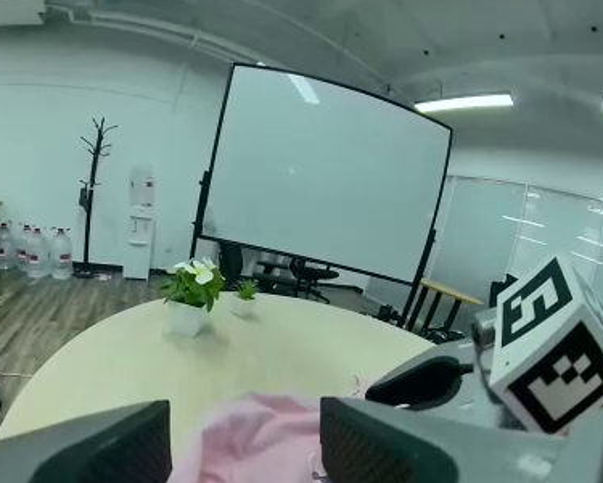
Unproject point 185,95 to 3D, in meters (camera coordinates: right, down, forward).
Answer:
(-1.277, -1.801, 2.541)

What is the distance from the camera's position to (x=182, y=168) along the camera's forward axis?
261.3 centimetres

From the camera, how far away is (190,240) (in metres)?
2.766

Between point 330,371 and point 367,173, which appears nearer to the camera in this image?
point 330,371

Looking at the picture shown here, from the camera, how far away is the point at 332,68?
3.408m

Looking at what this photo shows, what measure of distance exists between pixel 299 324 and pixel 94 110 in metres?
3.097

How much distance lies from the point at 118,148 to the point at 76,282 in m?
1.537

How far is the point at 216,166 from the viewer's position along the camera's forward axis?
110.5 cm

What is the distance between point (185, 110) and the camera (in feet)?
8.412

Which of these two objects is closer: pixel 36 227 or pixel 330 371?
pixel 330 371

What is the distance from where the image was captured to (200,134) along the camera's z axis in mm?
2697

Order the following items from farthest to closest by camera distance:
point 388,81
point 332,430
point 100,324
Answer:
point 388,81 > point 100,324 > point 332,430

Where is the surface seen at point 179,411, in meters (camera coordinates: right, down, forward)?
(-0.137, 0.199, 0.217)

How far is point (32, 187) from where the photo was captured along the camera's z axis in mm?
1636

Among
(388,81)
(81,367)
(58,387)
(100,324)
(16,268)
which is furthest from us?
(388,81)

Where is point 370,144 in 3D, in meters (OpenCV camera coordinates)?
(0.347, -0.480, 1.211)

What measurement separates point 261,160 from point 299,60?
2980 mm

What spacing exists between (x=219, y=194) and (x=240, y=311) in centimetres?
74.1

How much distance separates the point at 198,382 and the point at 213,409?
0.056 metres

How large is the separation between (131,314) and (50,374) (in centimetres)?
22.1

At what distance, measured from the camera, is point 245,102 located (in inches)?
42.97

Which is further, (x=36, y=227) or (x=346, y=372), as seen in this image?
(x=36, y=227)

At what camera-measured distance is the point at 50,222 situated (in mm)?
1784
